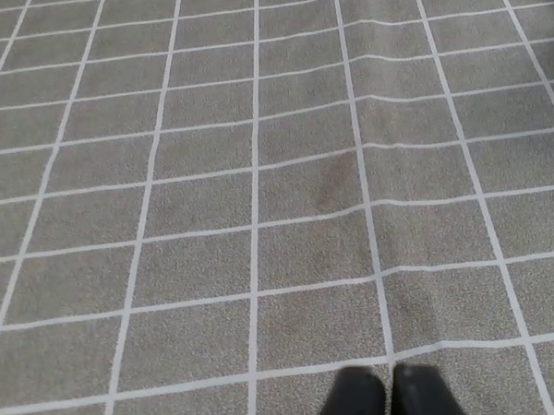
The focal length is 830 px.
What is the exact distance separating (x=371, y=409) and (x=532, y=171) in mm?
271

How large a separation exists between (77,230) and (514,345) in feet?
0.626

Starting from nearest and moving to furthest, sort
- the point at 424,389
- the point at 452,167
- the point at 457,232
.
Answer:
the point at 424,389, the point at 457,232, the point at 452,167

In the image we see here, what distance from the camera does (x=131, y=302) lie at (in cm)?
32.7

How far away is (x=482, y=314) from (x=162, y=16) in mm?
300

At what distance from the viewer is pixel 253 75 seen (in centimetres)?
44.4

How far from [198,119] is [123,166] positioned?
46mm

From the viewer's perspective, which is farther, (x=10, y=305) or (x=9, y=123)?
(x=9, y=123)

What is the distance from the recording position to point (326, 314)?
30.4 centimetres

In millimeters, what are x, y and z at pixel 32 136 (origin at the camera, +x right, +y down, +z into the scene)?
(-119, -35, 428)

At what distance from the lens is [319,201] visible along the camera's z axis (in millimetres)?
355

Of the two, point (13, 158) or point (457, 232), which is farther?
point (13, 158)

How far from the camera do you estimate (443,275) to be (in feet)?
1.017

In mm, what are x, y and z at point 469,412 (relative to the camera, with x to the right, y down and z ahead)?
(61, 66, 261)

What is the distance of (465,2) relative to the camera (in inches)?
18.52

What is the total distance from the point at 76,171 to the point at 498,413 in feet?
0.756

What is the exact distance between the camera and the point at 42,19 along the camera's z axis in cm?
52.6

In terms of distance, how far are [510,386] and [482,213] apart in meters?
0.088

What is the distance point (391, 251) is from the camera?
1.062ft

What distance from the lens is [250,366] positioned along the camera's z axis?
0.292 m

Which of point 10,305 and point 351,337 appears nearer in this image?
point 351,337

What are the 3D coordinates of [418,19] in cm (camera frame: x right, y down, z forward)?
(7.9, -10.6, 46.3)

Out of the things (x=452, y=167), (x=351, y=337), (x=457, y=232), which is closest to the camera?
(x=351, y=337)
